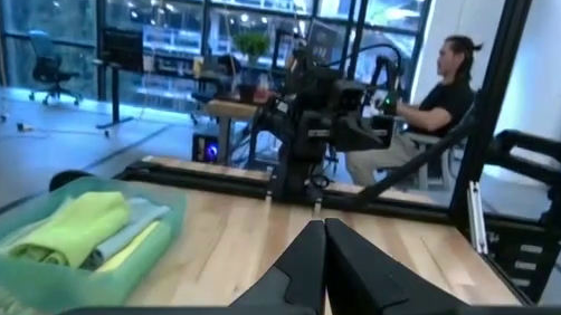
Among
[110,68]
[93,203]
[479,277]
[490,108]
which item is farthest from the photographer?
[110,68]

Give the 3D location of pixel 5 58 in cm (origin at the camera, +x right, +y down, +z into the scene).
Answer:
(-325.4, -116.7, 436.2)

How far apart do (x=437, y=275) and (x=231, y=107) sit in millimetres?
1574

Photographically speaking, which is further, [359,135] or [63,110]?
[63,110]

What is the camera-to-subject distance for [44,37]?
430.7 centimetres

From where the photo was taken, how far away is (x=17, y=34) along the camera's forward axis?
169.83 inches

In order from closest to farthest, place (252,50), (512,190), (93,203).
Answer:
(93,203)
(252,50)
(512,190)

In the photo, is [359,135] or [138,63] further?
[138,63]

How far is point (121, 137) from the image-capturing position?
3847 mm

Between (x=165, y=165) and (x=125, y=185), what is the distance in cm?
26.0

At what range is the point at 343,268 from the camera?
79mm

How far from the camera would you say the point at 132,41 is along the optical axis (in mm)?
3803

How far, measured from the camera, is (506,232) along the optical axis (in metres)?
0.766

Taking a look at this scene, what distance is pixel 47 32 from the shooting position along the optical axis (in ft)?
14.107

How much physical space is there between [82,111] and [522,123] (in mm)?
4981

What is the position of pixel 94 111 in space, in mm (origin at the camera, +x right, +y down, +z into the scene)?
(-2263, -563, 4465)

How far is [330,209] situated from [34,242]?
54.0 cm

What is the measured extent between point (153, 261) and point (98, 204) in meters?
0.109

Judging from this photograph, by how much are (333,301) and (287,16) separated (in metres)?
4.344

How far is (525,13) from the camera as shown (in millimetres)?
673

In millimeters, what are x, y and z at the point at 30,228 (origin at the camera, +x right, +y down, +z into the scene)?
(-329, 94, 477)

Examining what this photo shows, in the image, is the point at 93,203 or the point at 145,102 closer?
the point at 93,203

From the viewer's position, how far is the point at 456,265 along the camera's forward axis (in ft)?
2.014
